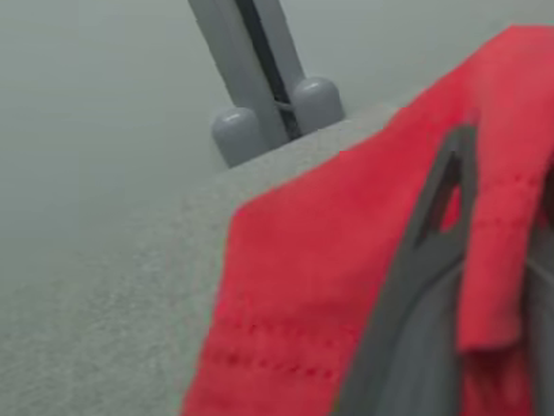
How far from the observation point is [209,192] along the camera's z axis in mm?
329

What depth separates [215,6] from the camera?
0.546 meters

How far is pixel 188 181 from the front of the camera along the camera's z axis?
0.627m

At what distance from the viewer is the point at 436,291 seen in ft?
0.246

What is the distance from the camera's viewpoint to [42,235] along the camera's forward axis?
625 mm

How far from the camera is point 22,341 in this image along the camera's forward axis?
289 millimetres

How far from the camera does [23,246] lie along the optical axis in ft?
2.058

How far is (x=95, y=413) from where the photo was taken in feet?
0.788

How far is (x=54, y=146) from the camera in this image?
583 millimetres
